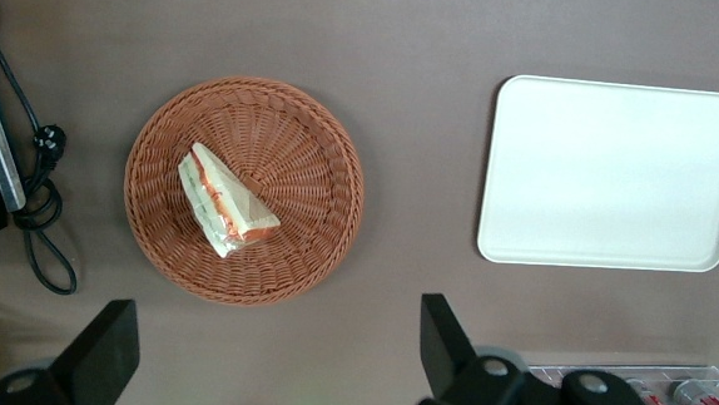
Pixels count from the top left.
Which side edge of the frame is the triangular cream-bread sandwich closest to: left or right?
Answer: left
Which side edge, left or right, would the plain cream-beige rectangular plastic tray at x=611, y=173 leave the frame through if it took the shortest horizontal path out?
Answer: right
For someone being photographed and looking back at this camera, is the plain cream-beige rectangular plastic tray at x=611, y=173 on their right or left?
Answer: left
